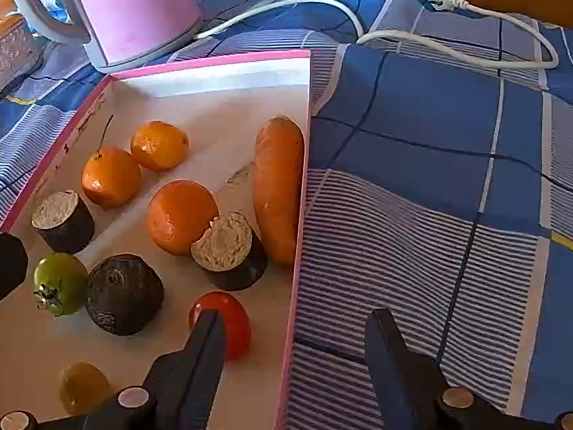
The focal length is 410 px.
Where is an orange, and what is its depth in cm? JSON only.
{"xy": [182, 208], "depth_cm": 19.9}
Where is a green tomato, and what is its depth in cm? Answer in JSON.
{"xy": [60, 278], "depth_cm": 18.3}
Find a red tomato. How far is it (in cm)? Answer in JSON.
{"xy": [238, 328], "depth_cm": 16.6}
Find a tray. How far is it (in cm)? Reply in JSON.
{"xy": [11, 359], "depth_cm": 18.0}
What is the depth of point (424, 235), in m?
0.21
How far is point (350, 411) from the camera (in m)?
0.15
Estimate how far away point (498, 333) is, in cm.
16.8
